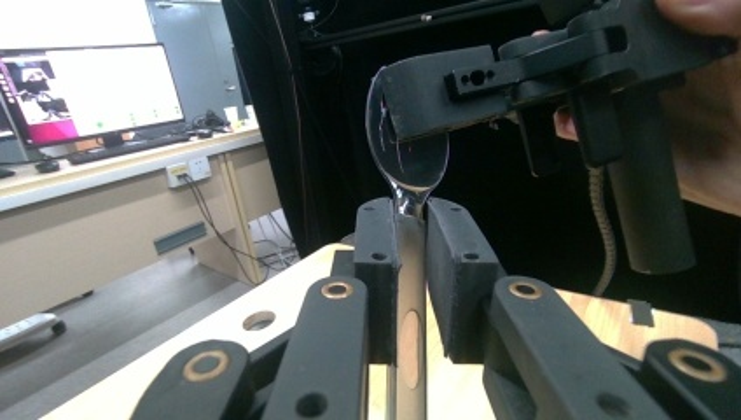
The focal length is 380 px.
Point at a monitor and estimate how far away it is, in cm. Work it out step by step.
Location: (83, 91)
Opposite edges: (90, 48), (94, 137)
Size in pixels = √((94 - 90)² + (137 - 48)²) = 89 px
Real size ≈ 35.5 cm
Distance from the camera = focal length · real size / size in pixels = 380 · 35.5 / 89 = 151.6 cm
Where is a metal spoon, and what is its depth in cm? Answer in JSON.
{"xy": [409, 161], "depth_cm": 11.7}
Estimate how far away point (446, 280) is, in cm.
8.4
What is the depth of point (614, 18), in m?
0.132
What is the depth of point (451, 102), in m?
0.113
